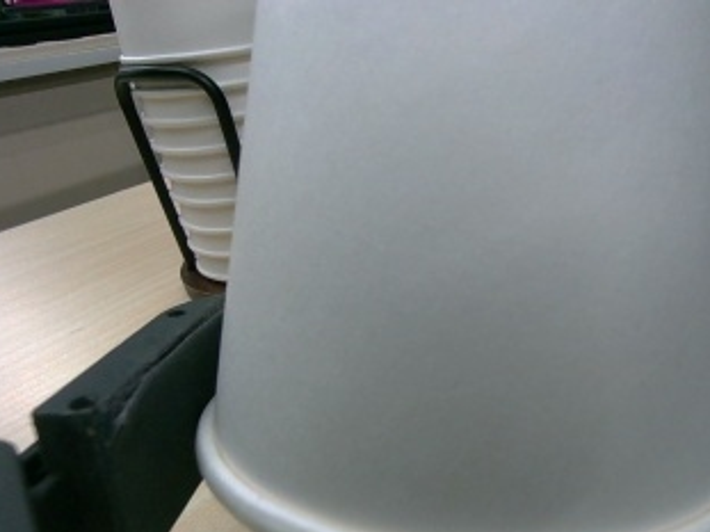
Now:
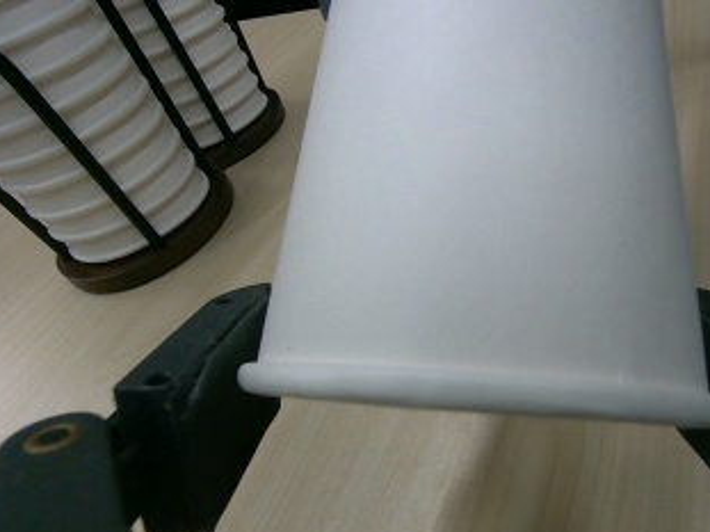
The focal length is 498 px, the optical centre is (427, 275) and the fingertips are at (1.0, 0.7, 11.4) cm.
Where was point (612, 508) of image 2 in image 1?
out of view
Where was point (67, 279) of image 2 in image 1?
[183, 286]
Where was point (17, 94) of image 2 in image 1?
[218, 125]
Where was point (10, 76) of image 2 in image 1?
[220, 110]
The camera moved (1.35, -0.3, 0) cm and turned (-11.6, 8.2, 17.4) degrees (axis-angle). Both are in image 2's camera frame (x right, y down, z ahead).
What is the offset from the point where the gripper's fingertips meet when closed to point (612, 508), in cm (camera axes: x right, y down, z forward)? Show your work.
Match in image 1: out of view, so can't triangulate
Depth ≈ 13.7 cm
Right of the camera = (x − centre x) × depth ÷ focal length = (612 − 427) × 13.7 ÷ 498 = 5.1 cm
Down from the camera = (y − centre y) × depth ÷ focal length = (508 − 275) × 13.7 ÷ 498 = 6.4 cm
From the fingertips = (right, down, depth) − fingertips = (5.1, 6.4, 13.7) − (1.0, 0.7, 11.4) = (4.1, 5.7, 2.3) cm
Would closing now pinch that exact spot? no
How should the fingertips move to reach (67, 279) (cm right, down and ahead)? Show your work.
Match in image 1: (183, 286)
Lens distortion: small, but the shift is too small to rely on once the turn is undone
Depth ≈ 27.2 cm
Right of the camera ≈ -19.9 cm
Down from the camera ≈ 0.3 cm
From the fingertips = (right, down, depth) − fingertips = (-19.9, 0.3, 27.2) − (1.0, 0.7, 11.4) = (-20.9, -0.4, 15.8) cm
Would closing now pinch that exact spot? no
